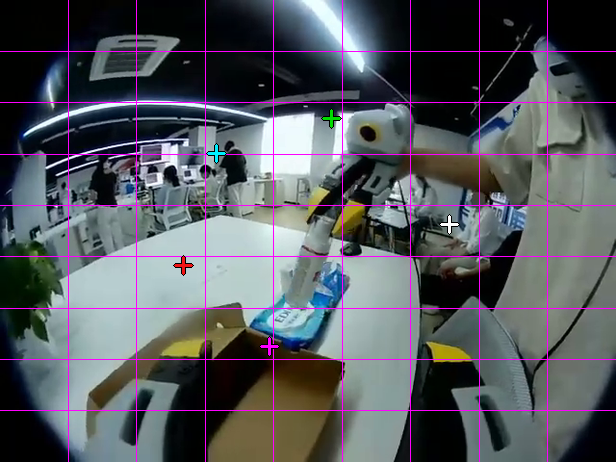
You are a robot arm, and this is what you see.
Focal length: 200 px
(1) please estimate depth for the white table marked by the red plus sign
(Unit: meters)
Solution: 0.58
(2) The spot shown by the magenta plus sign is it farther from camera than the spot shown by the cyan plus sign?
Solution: no
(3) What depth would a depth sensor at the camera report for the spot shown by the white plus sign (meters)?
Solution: 3.57
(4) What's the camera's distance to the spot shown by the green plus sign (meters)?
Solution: 3.92
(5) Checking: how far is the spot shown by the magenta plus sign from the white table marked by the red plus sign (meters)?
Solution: 0.51
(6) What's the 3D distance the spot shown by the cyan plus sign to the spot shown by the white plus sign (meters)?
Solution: 6.63
